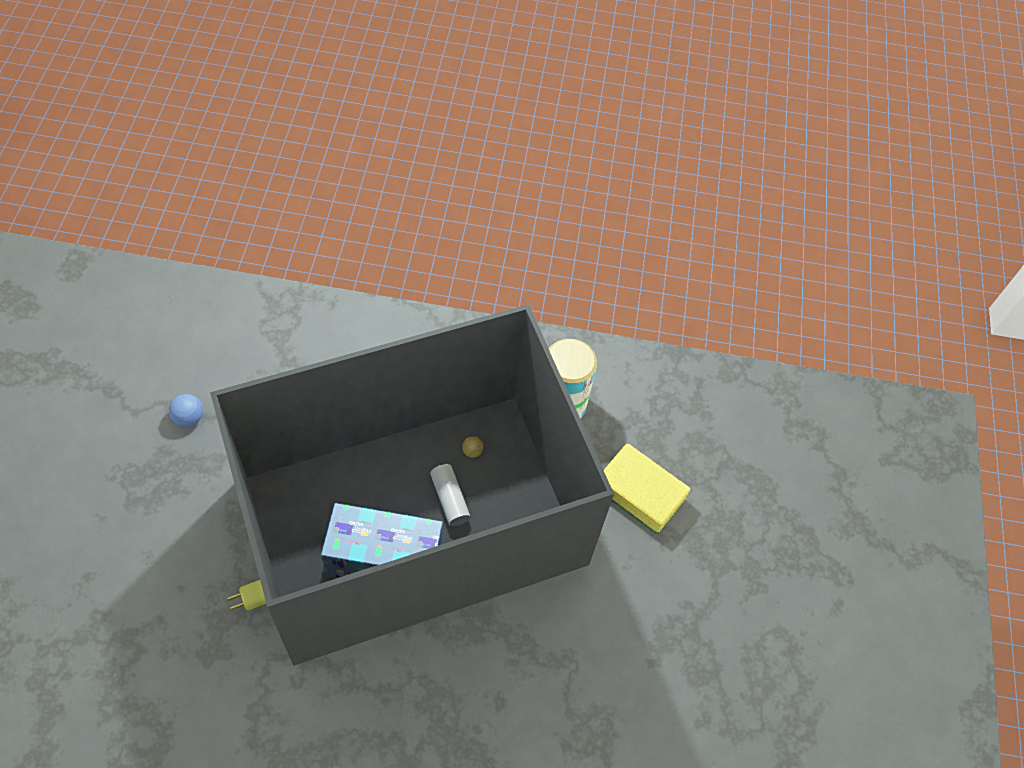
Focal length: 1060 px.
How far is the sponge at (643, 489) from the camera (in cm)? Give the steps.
Actual size: about 10.3 cm
Opposite edges: (609, 464), (674, 512)
Apparent size = sqrt((674 - 609)^2 + (512 - 464)^2) = 81 px
Depth = focal length * actual size / apparent size = 1060 * 10.3 / 81 = 134.8 cm
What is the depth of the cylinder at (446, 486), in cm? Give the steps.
Actual size: about 8.0 cm
Opposite edges: (439, 466), (460, 523)
Apparent size = sqrt((460 - 439)^2 + (523 - 466)^2) = 61 px
Depth = focal length * actual size / apparent size = 1060 * 8.0 / 61 = 139.0 cm
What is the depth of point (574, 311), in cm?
243.6
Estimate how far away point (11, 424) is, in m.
1.379
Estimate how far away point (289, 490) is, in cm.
135.4
